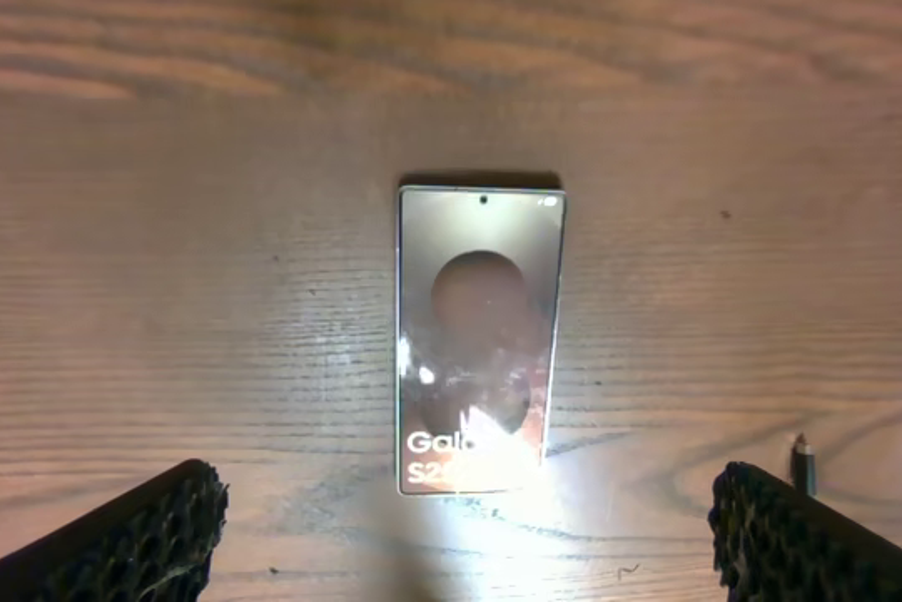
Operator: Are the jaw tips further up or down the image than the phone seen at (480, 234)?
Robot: down
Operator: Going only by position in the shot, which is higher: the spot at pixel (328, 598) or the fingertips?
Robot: the fingertips
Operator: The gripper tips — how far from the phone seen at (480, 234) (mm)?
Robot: approx 164 mm
